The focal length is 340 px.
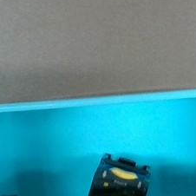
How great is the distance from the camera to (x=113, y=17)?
7.99 inches

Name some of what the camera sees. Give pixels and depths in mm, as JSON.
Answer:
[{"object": "cyan tray", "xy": [121, 114], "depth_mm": 210}]

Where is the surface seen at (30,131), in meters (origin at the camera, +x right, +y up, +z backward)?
(-0.041, -0.021, -0.219)

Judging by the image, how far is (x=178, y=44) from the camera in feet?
0.651

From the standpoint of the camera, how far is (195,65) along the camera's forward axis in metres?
0.198

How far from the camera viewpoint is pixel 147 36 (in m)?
0.201

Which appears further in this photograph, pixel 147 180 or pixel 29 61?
pixel 29 61

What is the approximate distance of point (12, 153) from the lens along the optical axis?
21.9cm

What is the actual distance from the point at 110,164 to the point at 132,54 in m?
0.067

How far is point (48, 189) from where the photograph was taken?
0.733ft

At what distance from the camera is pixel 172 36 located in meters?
0.198

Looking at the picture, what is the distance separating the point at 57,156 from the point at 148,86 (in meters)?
0.073

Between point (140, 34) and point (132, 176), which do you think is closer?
point (132, 176)

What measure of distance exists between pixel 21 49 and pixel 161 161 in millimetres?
112

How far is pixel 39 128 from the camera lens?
0.218 meters

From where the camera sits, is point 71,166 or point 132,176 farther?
point 71,166

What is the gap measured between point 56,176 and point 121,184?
6.5 centimetres

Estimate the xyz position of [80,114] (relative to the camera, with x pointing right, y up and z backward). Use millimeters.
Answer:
(-10, -10, -214)
